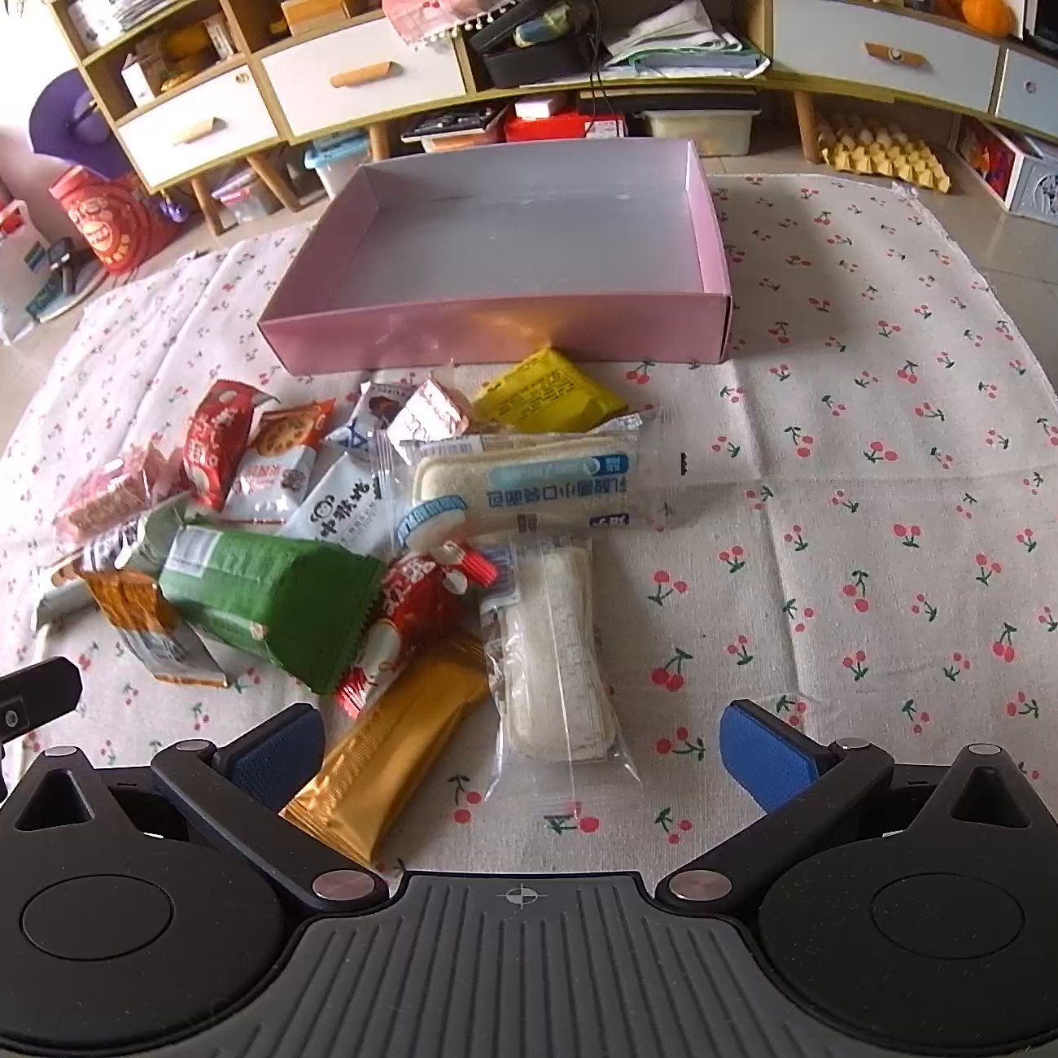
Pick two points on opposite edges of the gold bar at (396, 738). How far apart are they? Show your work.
True span ≈ 3.2 cm
Edge pixels: (363, 716), (434, 764)
Span in pixels = √((434 − 363)² + (764 − 716)²) = 86 px
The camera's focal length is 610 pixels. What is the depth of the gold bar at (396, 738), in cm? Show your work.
Distance = focal length × true span ÷ span in pixels = 610 × 3.2 ÷ 86 = 22.7 cm
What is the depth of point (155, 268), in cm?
115.3
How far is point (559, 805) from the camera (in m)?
0.20
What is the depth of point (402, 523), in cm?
24.0
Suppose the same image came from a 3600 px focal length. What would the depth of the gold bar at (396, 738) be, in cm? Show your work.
Distance = focal length × true span ÷ span in pixels = 3600 × 3.2 ÷ 86 = 134.0 cm
